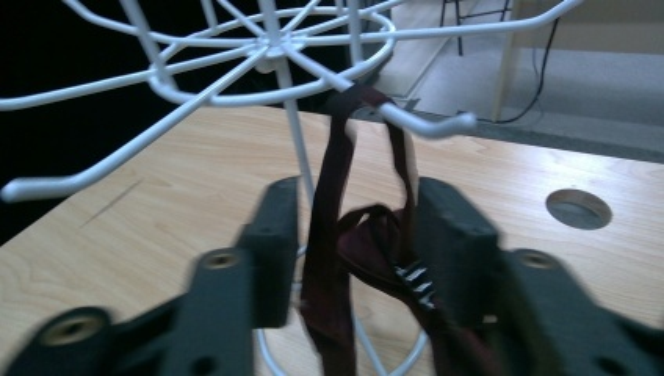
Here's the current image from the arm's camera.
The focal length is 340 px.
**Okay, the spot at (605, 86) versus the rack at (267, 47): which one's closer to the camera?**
rack at (267, 47)

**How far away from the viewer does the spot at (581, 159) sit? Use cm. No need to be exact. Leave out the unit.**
34

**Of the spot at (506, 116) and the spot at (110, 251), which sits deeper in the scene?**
spot at (506, 116)

